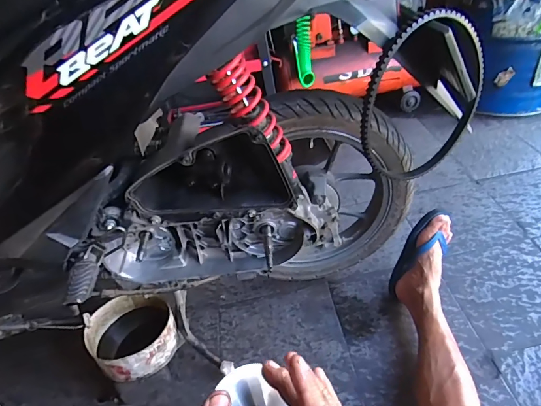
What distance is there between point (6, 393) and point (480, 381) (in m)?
1.04

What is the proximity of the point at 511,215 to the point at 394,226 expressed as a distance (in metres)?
0.47

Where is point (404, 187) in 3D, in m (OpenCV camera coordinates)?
(0.295, -0.034, 0.800)

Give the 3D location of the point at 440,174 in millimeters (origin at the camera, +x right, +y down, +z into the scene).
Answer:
(602, -98, 1282)

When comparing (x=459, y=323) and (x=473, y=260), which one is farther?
(x=473, y=260)

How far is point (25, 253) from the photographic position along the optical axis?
629mm

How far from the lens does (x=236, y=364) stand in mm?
868

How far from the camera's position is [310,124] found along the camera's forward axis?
27.94 inches

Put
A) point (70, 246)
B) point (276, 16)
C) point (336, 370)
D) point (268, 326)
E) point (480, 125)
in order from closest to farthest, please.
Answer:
point (276, 16) < point (70, 246) < point (336, 370) < point (268, 326) < point (480, 125)

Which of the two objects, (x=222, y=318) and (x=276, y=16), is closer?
(x=276, y=16)

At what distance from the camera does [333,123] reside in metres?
0.71

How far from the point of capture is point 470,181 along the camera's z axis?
1.21m

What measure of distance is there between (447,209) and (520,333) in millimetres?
449

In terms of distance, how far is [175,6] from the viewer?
1.566ft

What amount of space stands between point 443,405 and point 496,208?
2.359 feet

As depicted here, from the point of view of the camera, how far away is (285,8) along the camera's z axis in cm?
52.8

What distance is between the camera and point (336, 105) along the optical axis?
2.281 feet

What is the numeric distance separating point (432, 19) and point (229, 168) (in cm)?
40.5

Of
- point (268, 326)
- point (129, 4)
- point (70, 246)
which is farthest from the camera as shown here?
point (268, 326)

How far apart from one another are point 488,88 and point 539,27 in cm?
25.8

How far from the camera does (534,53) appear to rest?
4.437 ft

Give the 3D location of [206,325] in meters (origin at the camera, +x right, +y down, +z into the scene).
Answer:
(-0.158, 0.310, 0.953)
